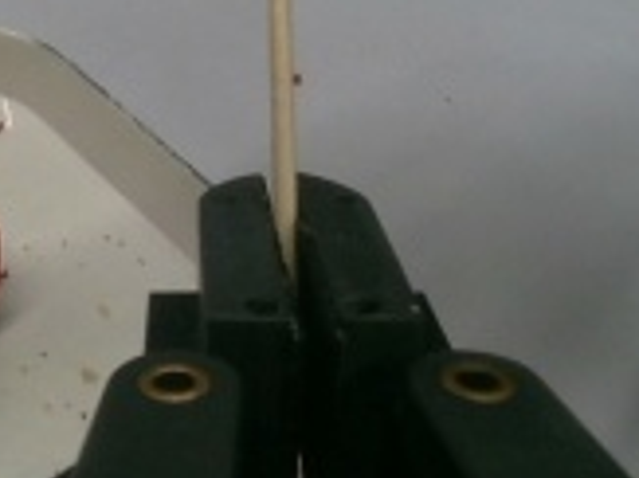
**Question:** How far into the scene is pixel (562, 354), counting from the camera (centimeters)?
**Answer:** About 23.5 cm

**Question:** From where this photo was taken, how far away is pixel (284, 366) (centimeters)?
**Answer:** About 7.8 cm

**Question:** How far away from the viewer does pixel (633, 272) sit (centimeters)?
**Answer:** About 26.8 cm

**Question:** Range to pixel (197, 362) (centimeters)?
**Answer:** About 7.3 cm

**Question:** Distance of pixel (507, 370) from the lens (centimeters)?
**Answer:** About 7.4 cm

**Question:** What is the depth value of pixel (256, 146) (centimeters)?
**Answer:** About 25.2 cm

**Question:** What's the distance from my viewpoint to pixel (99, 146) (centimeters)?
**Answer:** About 21.8 cm

